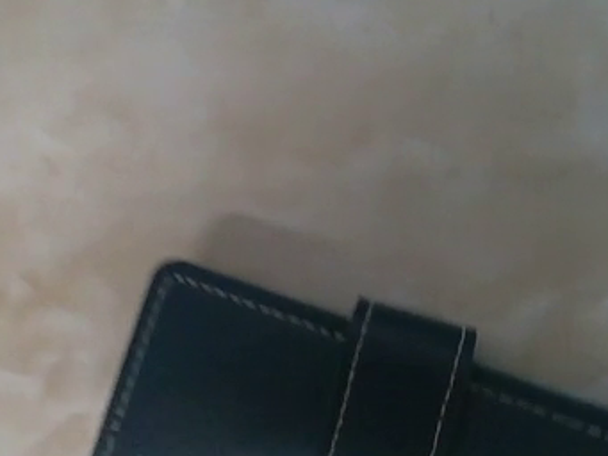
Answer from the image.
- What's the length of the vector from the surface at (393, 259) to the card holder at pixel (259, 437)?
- About 42mm
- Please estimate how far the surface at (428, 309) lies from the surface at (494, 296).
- About 12mm
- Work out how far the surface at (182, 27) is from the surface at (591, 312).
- About 99mm
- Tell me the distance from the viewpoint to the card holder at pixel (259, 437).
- About 125mm
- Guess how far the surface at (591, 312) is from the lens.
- About 127mm
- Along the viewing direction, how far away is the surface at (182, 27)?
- About 150mm
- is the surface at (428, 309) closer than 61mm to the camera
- No
